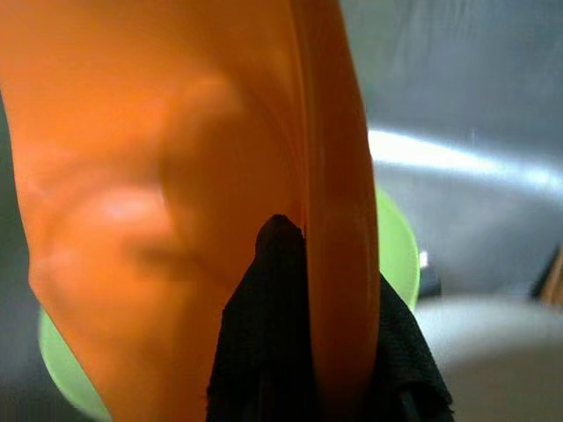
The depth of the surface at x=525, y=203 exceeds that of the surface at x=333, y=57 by 20.4 cm.
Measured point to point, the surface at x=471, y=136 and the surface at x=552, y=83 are 5.7 cm apart.
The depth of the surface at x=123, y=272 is 17.3 cm.
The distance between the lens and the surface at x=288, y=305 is 6.4 cm.
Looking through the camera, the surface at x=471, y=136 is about 26.9 cm away.
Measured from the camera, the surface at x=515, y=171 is 26.9 cm away.
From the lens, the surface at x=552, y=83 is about 23.2 cm away.
